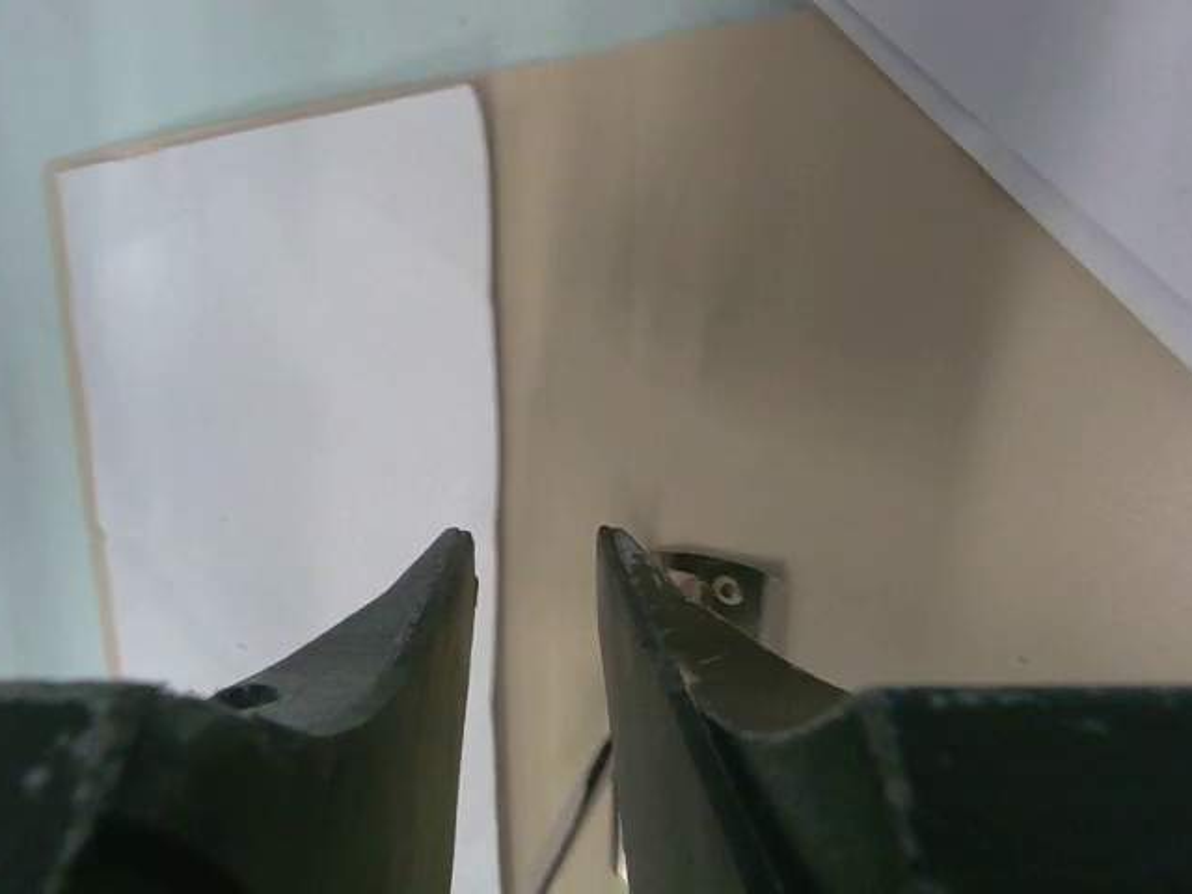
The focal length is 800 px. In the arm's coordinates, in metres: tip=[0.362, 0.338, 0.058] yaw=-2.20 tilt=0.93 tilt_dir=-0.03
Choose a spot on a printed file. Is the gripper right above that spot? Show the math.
Printed file: pixel (1159, 148)
Where the gripper would land: (624, 497)
Offset right in the picture ~ 0.090 m
Offset up in the picture ~ 0.065 m
Picture right, in the arm's axes = (cos(yaw), sin(yaw)) = (cos(-2.20), sin(-2.20)) = (-0.589, -0.808)
Picture up, in the arm's axes = (-sin(yaw), cos(yaw)) = (0.808, -0.589)
Move = offset right * picture right + offset up * picture up = 0.090 * (-0.589, -0.808) + 0.065 * (0.808, -0.589) = (0.000, -0.111) m
New position = tip + move = (0.362, 0.338) + (0.000, -0.111) = (0.362, 0.227) m
Length of the move = sqrt(0.000**2 + (-0.111)**2) = 0.111 m
Lined up (within 0.02 m)? 0.111 >= 0.02, so no
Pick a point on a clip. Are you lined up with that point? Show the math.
Clip: pixel (712, 580)
Where the gripper would land: (624, 497)
Offset right in the picture ~ 0.022 m
Offset up in the picture ~ -0.015 m
Picture right, in the arm's axes = (cos(yaw), sin(yaw)) = (cos(-2.20), sin(-2.20)) = (-0.589, -0.808)
Picture up, in the arm's axes = (-sin(yaw), cos(yaw)) = (0.808, -0.589)
Move = offset right * picture right + offset up * picture up = 0.022 * (-0.589, -0.808) + (-0.015) * (0.808, -0.589) = (-0.025, -0.009) m
New position = tip + move = (0.362, 0.338) + (-0.025, -0.009) = (0.337, 0.329) m
Length of the move = sqrt((-0.025)**2 + (-0.009)**2) = 0.027 m
Lined up (within 0.02 m)? 0.027 >= 0.02, so no
